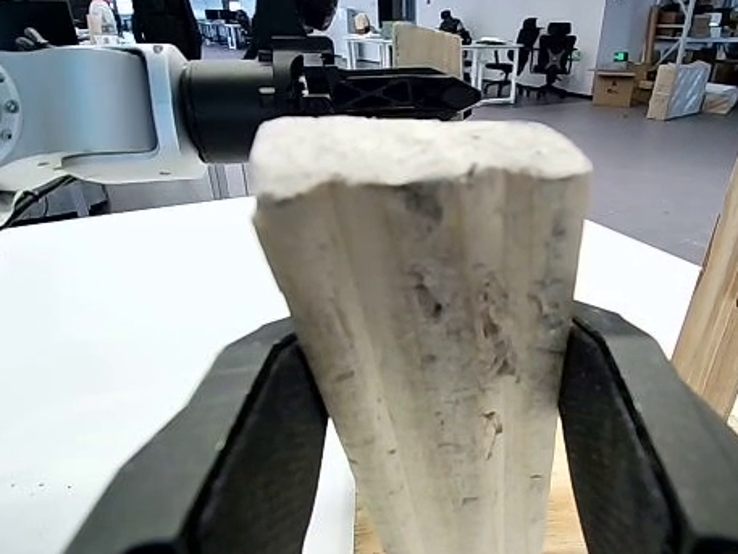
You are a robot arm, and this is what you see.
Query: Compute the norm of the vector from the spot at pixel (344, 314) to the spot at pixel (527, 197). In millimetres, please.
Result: 31 mm.
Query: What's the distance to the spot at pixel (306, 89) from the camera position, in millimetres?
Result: 239 mm.
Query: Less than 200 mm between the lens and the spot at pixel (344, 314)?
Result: Yes.
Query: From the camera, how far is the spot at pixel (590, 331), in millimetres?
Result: 73 mm.
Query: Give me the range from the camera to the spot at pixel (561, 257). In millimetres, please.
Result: 70 mm.
